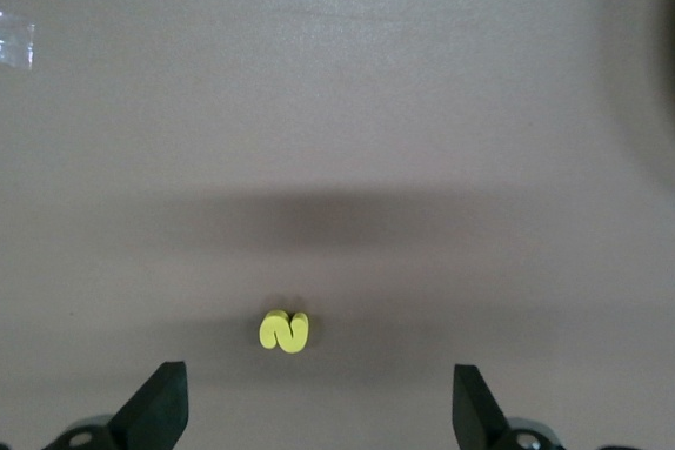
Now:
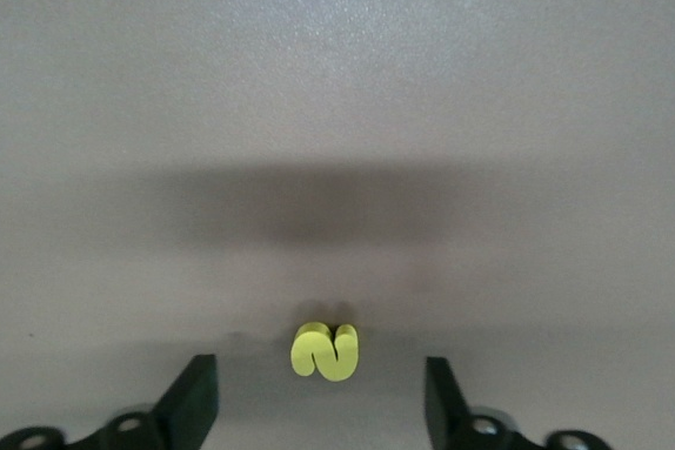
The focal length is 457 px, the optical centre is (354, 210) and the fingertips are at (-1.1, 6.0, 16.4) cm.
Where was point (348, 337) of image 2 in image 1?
[301, 321]
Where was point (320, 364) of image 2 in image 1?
[281, 340]
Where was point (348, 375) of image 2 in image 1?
[300, 348]
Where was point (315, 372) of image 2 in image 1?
[277, 345]
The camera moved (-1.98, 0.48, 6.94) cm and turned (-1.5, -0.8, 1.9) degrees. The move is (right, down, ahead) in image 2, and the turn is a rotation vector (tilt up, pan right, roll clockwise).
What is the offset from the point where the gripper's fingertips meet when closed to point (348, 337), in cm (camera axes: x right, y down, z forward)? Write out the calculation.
Match in image 1: (301, 321)
Lens distortion: small
Corrected for the turn = (301, 321) rotated by (1.5, 0.8, -1.9) degrees = (311, 310)
Shift in x = 311 - 348 = -37 px
Pixels from centre = 311 - 354 = -43 px
Depth = (focal length * move right - pixels from centre * move ahead) / shift = (457 * (-1.98) - (-43) * 6.94) / (-37) = (-904.86 - (-298.42)) / (-37) = -606.44 / (-37) = 16.4 cm
Right of the camera = (x - centre x) * depth / focal length = (348 - 354) * 16.4 / 457 = -0.2 cm
Down from the camera = (y - centre y) * depth / focal length = (337 - 210) * 16.4 / 457 = 4.6 cm
Offset = (right, down, depth) - fingertips = (-0.2, 4.6, 16.4) - (-1.1, 6.0, 16.4) = (0.9, -1.4, 0.0) cm
Between the fingers? maybe
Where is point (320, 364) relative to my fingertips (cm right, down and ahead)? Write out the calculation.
Match in image 1: (281, 340)
Lens distortion: small
Corrected for the turn = (281, 340) rotated by (1.5, 0.8, -1.9) degrees = (292, 329)
Shift in y = 329 - 364 = -35 px
Pixels from centre = 329 - 210 = 119 px
Depth = (focal length * move down - pixels from centre * move ahead) / shift = (457 * 0.48 - 119 * 6.94) / (-35) = (219.36 - 825.86) / (-35) = -606.5 / (-35) = 17.3 cm
Right of the camera = (x - centre x) * depth / focal length = (320 - 354) * 17.3 / 457 = -1.3 cm
Down from the camera = (y - centre y) * depth / focal length = (364 - 210) * 17.3 / 457 = 5.8 cm
Offset = (right, down, depth) - fingertips = (-1.3, 5.8, 17.3) - (-1.1, 6.0, 16.4) = (-0.2, -0.2, 0.9) cm
Between the fingers? maybe
